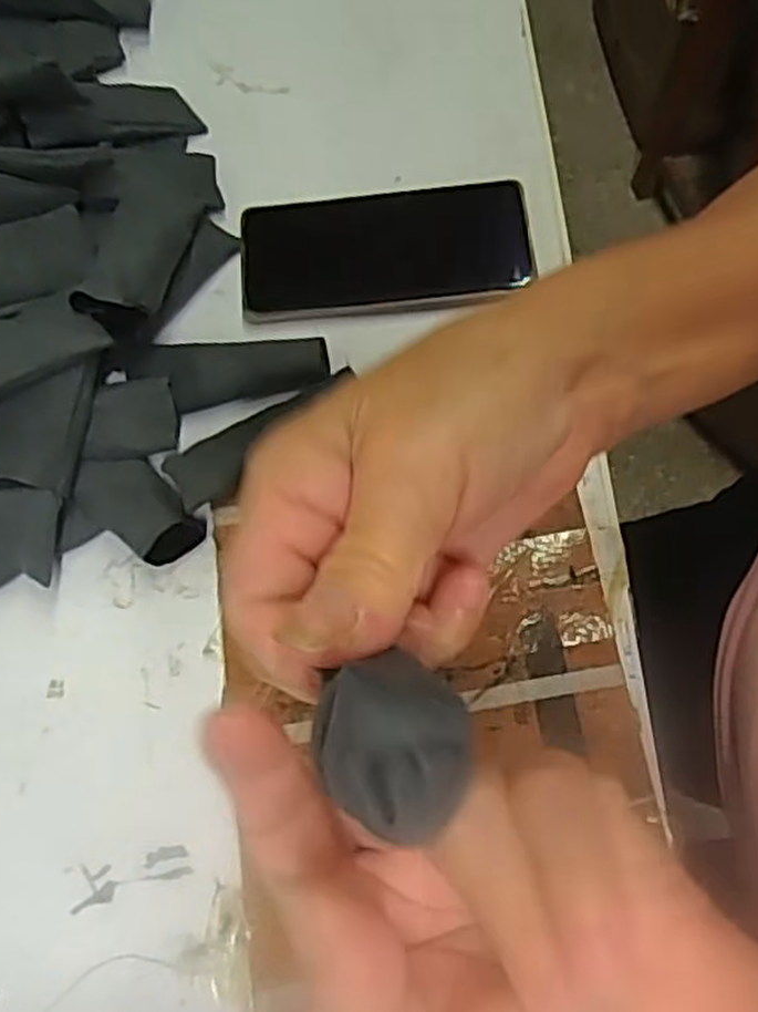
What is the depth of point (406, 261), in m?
0.456
